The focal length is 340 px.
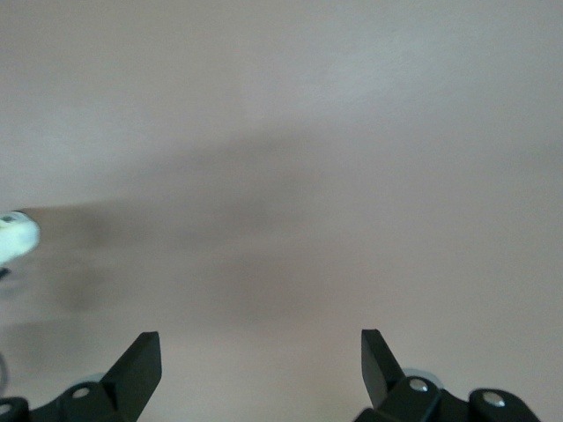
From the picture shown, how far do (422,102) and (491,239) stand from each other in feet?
0.760

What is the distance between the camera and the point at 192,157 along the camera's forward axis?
0.507m

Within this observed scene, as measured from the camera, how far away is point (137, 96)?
1.603ft

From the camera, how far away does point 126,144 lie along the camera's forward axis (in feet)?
1.674

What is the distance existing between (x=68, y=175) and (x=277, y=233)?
338 millimetres

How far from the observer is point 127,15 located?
1.507 ft

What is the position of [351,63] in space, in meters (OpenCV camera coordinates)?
(0.093, -0.197, 0.454)

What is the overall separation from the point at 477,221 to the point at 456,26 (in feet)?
0.886

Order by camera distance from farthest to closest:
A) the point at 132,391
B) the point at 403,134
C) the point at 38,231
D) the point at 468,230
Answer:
the point at 38,231 → the point at 468,230 → the point at 403,134 → the point at 132,391

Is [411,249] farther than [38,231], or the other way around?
[38,231]

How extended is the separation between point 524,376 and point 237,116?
2.079ft

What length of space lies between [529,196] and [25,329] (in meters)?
0.862

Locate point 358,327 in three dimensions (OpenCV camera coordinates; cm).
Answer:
(12.8, 19.4, 56.7)

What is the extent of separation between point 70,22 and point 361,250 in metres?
0.528

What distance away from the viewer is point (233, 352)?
0.601m

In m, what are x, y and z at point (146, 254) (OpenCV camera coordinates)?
(-0.221, 0.071, 0.559)

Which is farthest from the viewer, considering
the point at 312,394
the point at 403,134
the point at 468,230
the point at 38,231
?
the point at 312,394

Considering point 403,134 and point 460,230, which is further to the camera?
point 460,230

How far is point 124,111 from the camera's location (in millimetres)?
496

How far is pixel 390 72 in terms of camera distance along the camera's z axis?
45.3 cm

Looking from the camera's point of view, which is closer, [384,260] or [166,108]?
[166,108]

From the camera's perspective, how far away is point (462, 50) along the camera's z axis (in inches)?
17.28

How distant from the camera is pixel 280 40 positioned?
1.486 feet
